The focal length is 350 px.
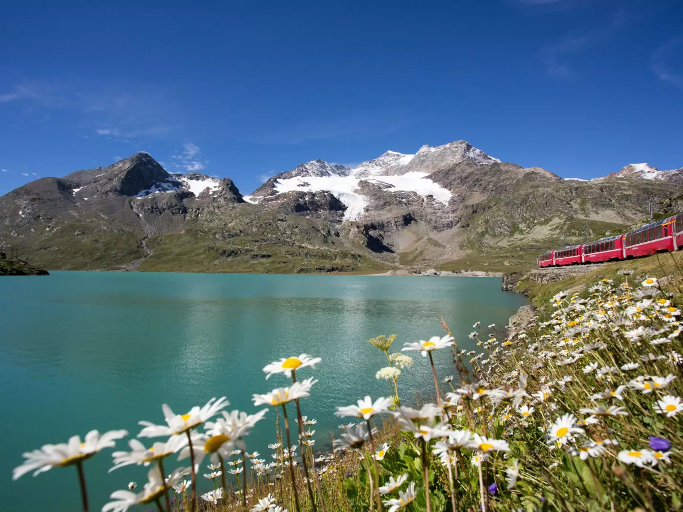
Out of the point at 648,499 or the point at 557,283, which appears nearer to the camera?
the point at 648,499

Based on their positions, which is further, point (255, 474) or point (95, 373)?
point (95, 373)

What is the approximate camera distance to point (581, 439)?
3103 mm

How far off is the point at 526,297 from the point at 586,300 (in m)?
62.3

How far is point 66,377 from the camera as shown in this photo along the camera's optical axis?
20.7 m

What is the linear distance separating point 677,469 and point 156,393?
21.0 m

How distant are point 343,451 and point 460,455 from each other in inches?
374

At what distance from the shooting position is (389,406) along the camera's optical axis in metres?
2.65

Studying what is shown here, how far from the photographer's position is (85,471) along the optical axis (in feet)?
41.0

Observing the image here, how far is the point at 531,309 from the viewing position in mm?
35300

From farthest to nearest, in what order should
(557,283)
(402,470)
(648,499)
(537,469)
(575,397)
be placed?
(557,283)
(402,470)
(575,397)
(537,469)
(648,499)

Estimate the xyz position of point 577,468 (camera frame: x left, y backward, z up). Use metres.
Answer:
(-2.10, -3.06, -1.89)

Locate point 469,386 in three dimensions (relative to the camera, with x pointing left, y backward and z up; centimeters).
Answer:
(-126, -341, -130)

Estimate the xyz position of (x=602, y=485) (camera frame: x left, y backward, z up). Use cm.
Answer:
(-215, -283, -190)

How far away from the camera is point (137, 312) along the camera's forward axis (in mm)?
47857

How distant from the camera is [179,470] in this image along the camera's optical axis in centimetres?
201

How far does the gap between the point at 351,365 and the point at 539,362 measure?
1831 centimetres

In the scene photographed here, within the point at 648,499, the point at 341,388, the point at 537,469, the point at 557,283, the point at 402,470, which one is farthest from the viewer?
the point at 557,283

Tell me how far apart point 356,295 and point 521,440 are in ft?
242

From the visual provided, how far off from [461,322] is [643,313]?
118 feet

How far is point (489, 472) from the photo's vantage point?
4.03 metres

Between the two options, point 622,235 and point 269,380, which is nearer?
point 269,380

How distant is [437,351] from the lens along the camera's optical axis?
28.2 m
